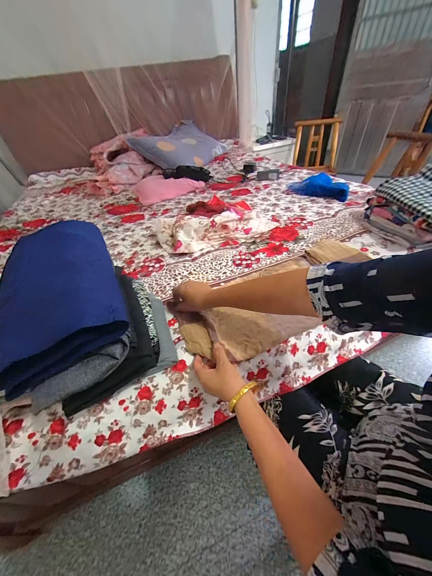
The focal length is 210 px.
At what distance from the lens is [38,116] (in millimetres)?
1297

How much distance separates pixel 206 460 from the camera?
26.65 inches

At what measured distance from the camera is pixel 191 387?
1.321 ft

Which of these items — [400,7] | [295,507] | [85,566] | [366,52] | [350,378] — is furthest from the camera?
[366,52]

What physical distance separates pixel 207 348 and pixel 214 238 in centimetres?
43.9

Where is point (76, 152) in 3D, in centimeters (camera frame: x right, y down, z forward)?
(-95.2, -92.7, 150.4)

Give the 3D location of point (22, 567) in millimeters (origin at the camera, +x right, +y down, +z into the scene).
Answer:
(-511, 741, 537)

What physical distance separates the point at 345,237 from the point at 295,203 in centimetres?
33.3

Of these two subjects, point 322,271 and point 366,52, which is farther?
point 366,52

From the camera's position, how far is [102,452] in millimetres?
352

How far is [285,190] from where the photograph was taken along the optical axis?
1.071 metres

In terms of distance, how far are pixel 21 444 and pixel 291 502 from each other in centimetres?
41.7

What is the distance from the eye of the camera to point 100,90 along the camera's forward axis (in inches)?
52.61

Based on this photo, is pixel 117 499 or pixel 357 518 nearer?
pixel 357 518

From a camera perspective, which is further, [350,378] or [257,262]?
[257,262]

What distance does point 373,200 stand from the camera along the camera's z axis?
2.386 feet

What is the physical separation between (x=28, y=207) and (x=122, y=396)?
4.425 ft

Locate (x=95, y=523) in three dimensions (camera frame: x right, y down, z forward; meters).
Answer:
(-0.349, 0.689, 0.595)

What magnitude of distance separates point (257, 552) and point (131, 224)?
3.780ft

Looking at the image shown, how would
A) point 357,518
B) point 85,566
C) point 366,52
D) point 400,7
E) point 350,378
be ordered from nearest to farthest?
point 357,518, point 350,378, point 85,566, point 400,7, point 366,52

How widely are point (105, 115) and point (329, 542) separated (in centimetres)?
203.0

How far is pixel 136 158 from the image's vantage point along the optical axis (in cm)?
136.3

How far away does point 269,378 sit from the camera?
0.434 meters
